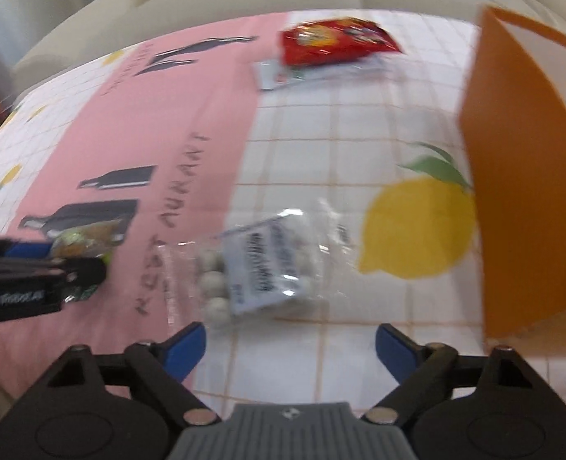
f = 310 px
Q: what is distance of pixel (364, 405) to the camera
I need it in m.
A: Roughly 0.137m.
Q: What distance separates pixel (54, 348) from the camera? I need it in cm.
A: About 17.6cm from the camera.
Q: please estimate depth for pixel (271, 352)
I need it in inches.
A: 6.3in from the camera.
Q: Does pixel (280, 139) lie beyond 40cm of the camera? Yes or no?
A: no
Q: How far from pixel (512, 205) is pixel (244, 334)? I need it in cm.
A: Somewhere around 16.3cm.
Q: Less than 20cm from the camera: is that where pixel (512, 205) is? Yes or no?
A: yes
